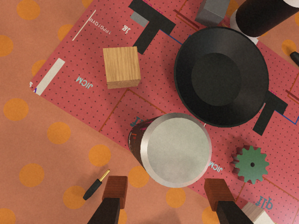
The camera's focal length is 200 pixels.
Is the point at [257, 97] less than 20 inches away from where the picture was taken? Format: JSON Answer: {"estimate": true}
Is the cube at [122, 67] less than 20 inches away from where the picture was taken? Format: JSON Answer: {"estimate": true}
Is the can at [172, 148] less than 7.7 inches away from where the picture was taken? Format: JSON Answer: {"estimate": true}
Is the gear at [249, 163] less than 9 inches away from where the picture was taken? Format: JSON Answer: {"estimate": false}
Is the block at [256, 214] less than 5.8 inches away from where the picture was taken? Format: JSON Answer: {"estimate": false}
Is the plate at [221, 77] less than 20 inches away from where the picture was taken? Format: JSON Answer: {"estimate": true}
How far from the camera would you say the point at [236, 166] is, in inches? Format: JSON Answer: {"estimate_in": 10.7}
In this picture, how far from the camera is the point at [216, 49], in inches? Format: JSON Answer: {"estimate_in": 11.5}
